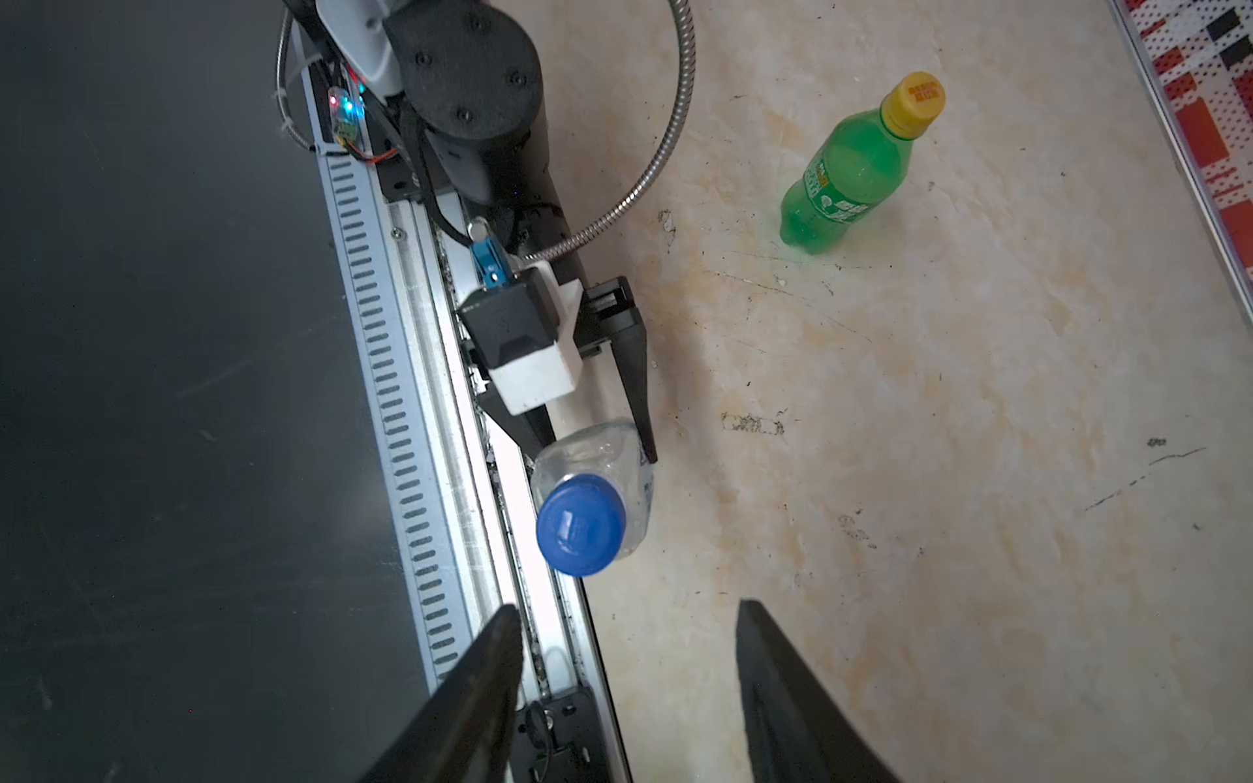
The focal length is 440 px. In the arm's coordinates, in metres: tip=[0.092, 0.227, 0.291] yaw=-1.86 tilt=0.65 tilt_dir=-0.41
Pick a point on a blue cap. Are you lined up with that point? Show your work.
Blue cap: pixel (581, 523)
Spot straight below the gripper: (601, 514)
Gap right in the image ≈ -0.013 m
Gap up in the image ≈ 0.016 m, ignoring height (the point only appears below the landing spot because of the viewpoint)
Image right, in the arm's axes = (cos(yaw), sin(yaw)) = (cos(-1.86), sin(-1.86)) = (-0.285, -0.958)
Image up, in the arm's axes = (-sin(yaw), cos(yaw)) = (0.958, -0.285)
Move = gap right × image right + gap up × image up = -0.013 × (-0.285, -0.958) + 0.016 × (0.958, -0.285) = (0.019, 0.008) m
Goal = tip + move = (0.092, 0.227) + (0.019, 0.008) = (0.111, 0.235) m
Length of the move = √(0.019² + 0.008²) = 0.021 m
Lined up (within 0.02 m)? 0.021 ≥ 0.02, so no
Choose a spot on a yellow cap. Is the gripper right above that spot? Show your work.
Yellow cap: pixel (911, 107)
Spot straight below the gripper: (601, 514)
Gap right in the image ≈ 0.177 m
Gap up in the image ≈ 0.237 m
Image right, in the arm's axes = (cos(yaw), sin(yaw)) = (cos(-1.86), sin(-1.86)) = (-0.285, -0.958)
Image up, in the arm's axes = (-sin(yaw), cos(yaw)) = (0.958, -0.285)
Move = gap right × image right + gap up × image up = 0.177 × (-0.285, -0.958) + 0.237 × (0.958, -0.285) = (0.177, -0.237) m
Goal = tip + move = (0.092, 0.227) + (0.177, -0.237) = (0.269, -0.010) m
Length of the move = √(0.177² + (-0.237)²) = 0.296 m
Lined up (within 0.02 m)? 0.296 ≥ 0.02, so no
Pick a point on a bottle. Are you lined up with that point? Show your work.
Bottle: pixel (859, 167)
Spot straight below the gripper: (601, 514)
Gap right in the image ≈ 0.171 m
Gap up in the image ≈ 0.231 m
Image right, in the arm's axes = (cos(yaw), sin(yaw)) = (cos(-1.86), sin(-1.86)) = (-0.285, -0.958)
Image up, in the arm's axes = (-sin(yaw), cos(yaw)) = (0.958, -0.285)
Move = gap right × image right + gap up × image up = 0.171 × (-0.285, -0.958) + 0.231 × (0.958, -0.285) = (0.173, -0.230) m
Goal = tip + move = (0.092, 0.227) + (0.173, -0.230) = (0.265, -0.003) m
Length of the move = √(0.173² + (-0.230)²) = 0.288 m
Lined up (within 0.02 m)? 0.288 ≥ 0.02, so no
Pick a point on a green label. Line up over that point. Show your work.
Green label: pixel (837, 207)
Spot straight below the gripper: (601, 514)
Gap right in the image ≈ 0.172 m
Gap up in the image ≈ 0.221 m
Image right, in the arm's axes = (cos(yaw), sin(yaw)) = (cos(-1.86), sin(-1.86)) = (-0.285, -0.958)
Image up, in the arm's axes = (-sin(yaw), cos(yaw)) = (0.958, -0.285)
Move = gap right × image right + gap up × image up = 0.172 × (-0.285, -0.958) + 0.221 × (0.958, -0.285) = (0.163, -0.228) m
Goal = tip + move = (0.092, 0.227) + (0.163, -0.228) = (0.255, -0.001) m
Length of the move = √(0.163² + (-0.228)²) = 0.280 m
Lined up before the move (within 0.02 m)? 0.280 ≥ 0.02, so no
